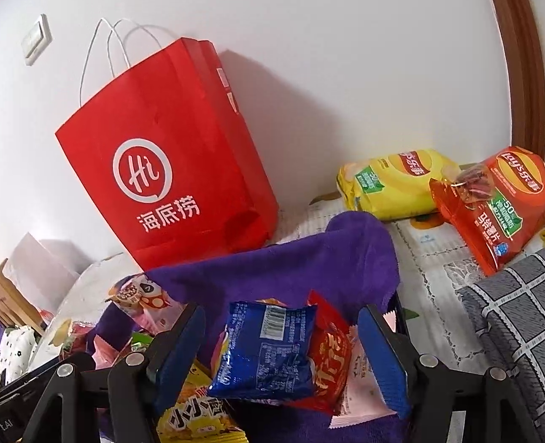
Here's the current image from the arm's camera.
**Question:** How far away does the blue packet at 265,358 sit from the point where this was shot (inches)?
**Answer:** ~4.5 in

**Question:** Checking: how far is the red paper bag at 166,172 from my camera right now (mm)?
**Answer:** ~277 mm

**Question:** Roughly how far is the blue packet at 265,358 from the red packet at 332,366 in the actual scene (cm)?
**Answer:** ~4.3 cm

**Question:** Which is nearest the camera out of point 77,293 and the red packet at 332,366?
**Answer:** the red packet at 332,366

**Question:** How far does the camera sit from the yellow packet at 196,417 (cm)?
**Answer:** ~11.8 cm

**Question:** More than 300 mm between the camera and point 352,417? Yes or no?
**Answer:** no

